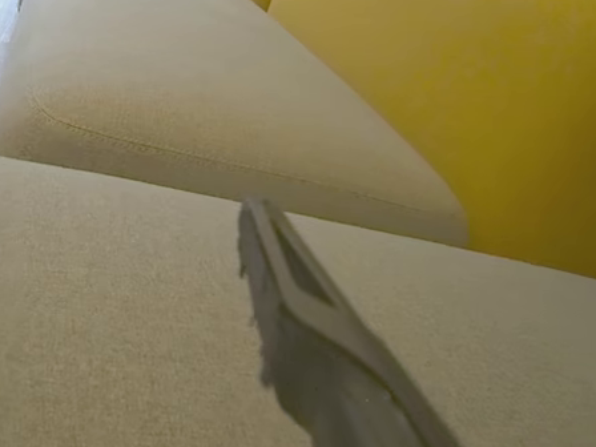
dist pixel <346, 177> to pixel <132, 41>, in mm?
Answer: 346 mm.
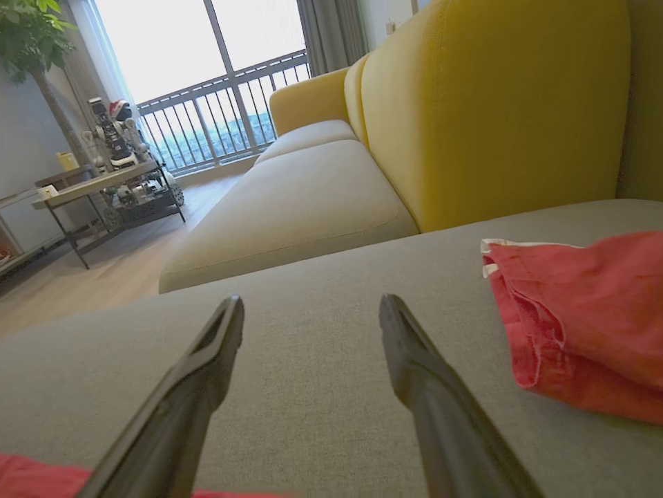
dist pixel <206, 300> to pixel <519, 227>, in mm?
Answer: 408 mm.
